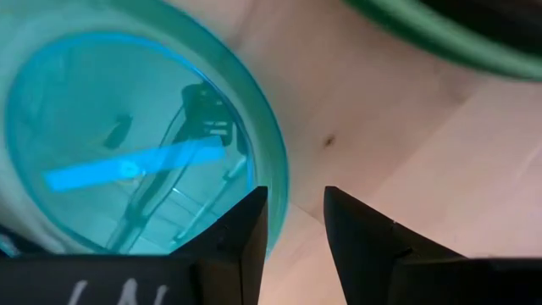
**Question:** Let me know the depth of the spot at (x=272, y=148). Use m. Just the number.
**Answer:** 0.127

**Question:** Find the real distance, not the image one, between the spot at (x=380, y=74) and the spot at (x=272, y=148). Use m. Just the number.
**Answer:** 0.056

**Question:** For this image, is the spot at (x=380, y=74) less than 0.05 metres away from the camera? Write 1 for yes and 0 for no.
**Answer:** 0

**Question:** depth of the spot at (x=496, y=214)
Use m. Just the number.
**Answer:** 0.135

**Question:** What is the range offset of the spot at (x=504, y=78) behind the spot at (x=400, y=233), in m? Just the number.
**Answer:** 0.046

